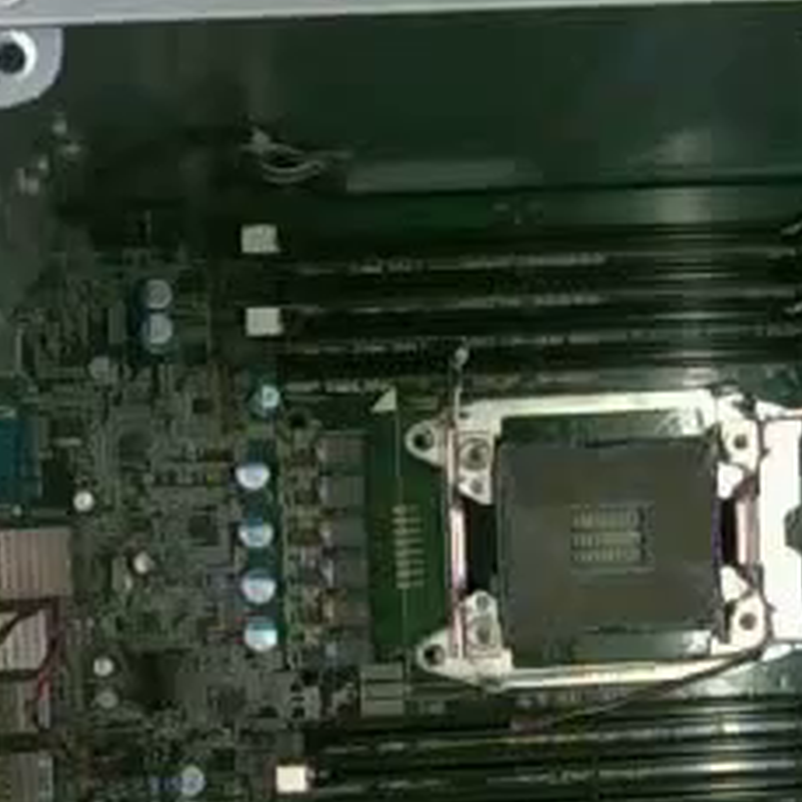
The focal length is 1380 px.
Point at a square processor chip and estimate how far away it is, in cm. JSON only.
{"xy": [607, 534], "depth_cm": 35.7}
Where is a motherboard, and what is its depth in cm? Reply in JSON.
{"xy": [537, 639], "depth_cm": 35.7}
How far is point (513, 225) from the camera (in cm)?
35.4
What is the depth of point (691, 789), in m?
0.359
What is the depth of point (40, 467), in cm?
35.4
